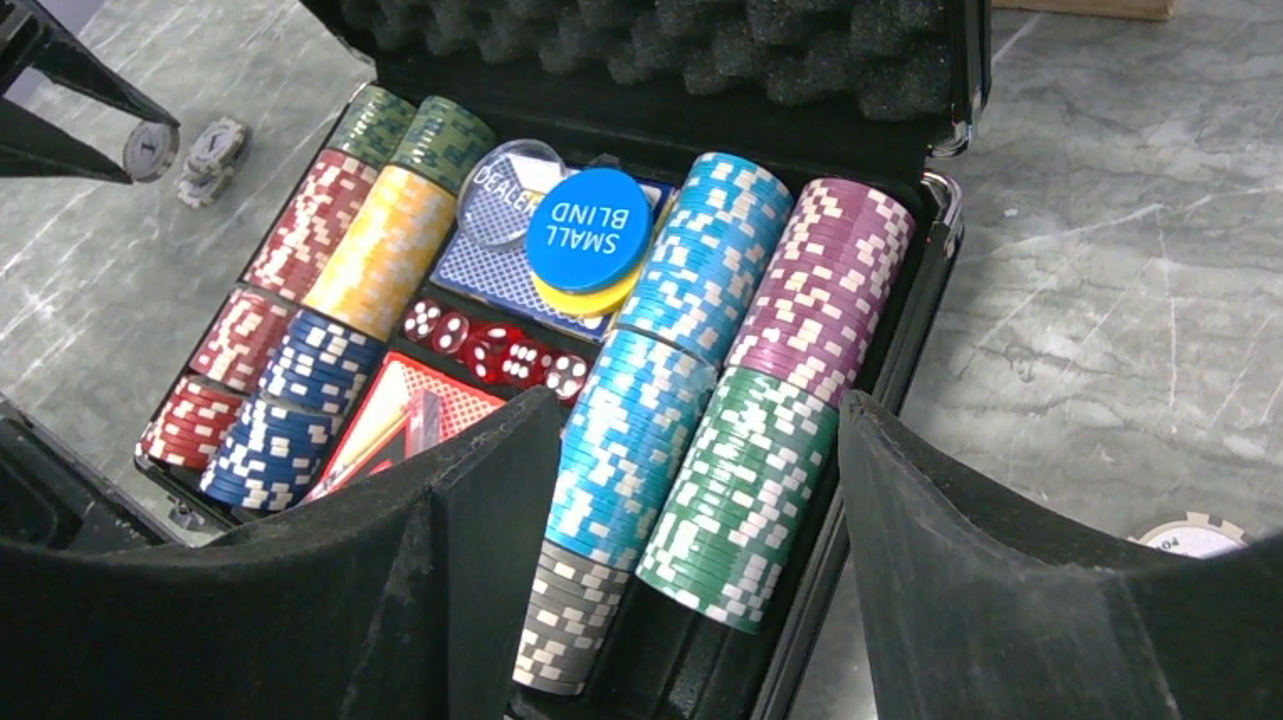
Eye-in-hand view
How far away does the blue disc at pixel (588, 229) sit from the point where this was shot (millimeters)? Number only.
266
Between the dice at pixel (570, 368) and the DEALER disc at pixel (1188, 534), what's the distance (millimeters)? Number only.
198
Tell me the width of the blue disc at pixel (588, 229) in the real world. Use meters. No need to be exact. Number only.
0.05
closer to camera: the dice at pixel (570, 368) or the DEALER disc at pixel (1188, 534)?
DEALER disc
